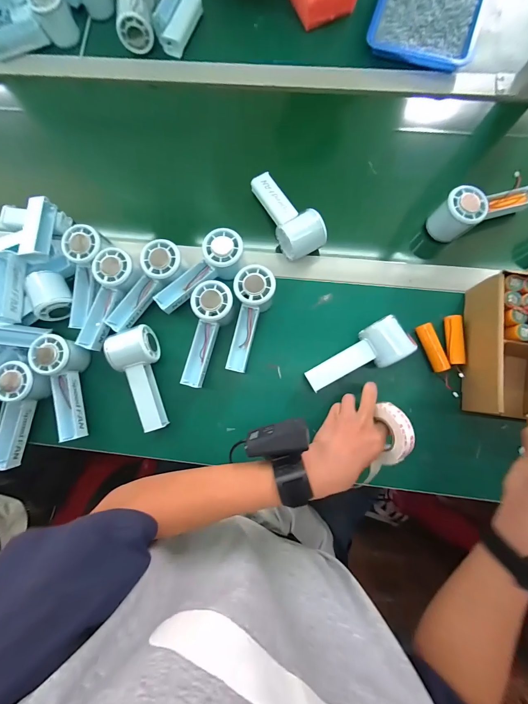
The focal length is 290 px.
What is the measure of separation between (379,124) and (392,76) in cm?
49.4

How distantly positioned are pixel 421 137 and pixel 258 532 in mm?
1162

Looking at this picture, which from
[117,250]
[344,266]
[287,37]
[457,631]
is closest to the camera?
[457,631]

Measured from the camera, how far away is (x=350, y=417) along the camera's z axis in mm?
363

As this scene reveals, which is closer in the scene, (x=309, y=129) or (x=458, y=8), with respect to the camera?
(x=458, y=8)

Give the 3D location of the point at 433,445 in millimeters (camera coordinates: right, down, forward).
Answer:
(248, 137, 427)

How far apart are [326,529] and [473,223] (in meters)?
0.503

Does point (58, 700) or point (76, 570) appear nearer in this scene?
point (58, 700)

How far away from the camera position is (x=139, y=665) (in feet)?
0.626

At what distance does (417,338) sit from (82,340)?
49.8 cm

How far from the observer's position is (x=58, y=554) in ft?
0.799

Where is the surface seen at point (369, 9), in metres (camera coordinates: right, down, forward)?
(0.183, -0.597, 0.498)

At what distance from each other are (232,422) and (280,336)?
5.91 inches

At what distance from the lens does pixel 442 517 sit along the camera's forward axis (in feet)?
2.578

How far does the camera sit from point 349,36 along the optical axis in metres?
0.504

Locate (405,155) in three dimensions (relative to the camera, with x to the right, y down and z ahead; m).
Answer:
(0.468, -0.649, 0.949)

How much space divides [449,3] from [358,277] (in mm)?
504

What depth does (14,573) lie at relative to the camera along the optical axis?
0.768 ft

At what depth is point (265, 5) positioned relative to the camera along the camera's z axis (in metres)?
0.526

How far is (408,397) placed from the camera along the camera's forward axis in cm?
43.0

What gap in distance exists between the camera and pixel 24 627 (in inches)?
7.67

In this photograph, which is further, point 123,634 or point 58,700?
point 123,634

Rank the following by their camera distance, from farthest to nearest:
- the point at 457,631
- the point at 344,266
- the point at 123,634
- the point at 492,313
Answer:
the point at 344,266 → the point at 492,313 → the point at 457,631 → the point at 123,634
